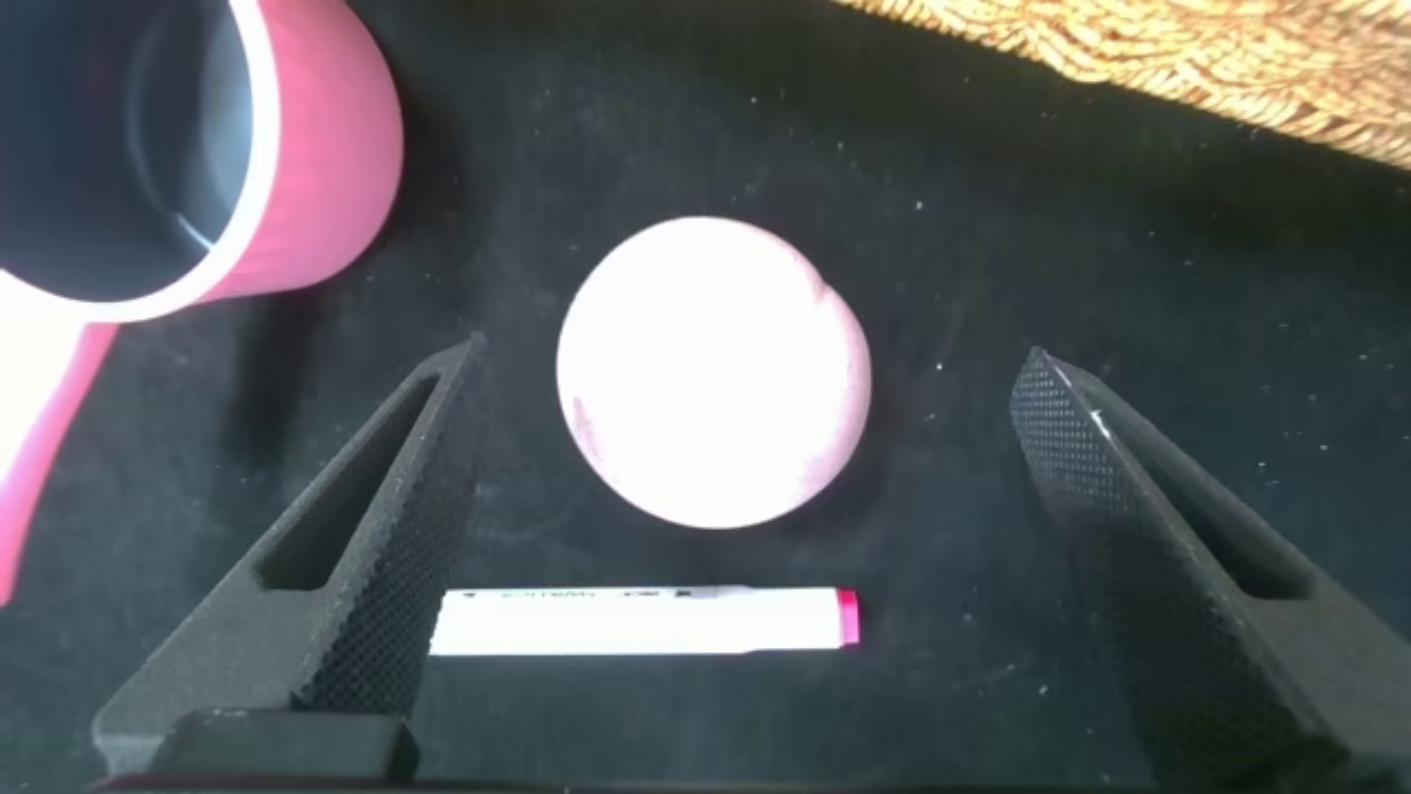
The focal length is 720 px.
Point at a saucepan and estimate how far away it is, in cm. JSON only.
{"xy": [203, 117], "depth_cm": 18.6}
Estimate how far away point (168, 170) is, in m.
0.191
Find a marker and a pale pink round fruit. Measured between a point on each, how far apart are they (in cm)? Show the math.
Marker: pixel (600, 620), depth ≈ 18.9 cm
Pale pink round fruit: pixel (713, 345), depth ≈ 14.1 cm
Offset across the image ≈ 7.5 cm
Depth offset = 18.9 - 14.1 = 4.8 cm
Straight-line distance = √(offset across the image² + depth offset²) = √(7.5² + 4.8²) = 8.9 cm
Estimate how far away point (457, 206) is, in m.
0.183
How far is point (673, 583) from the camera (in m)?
0.197
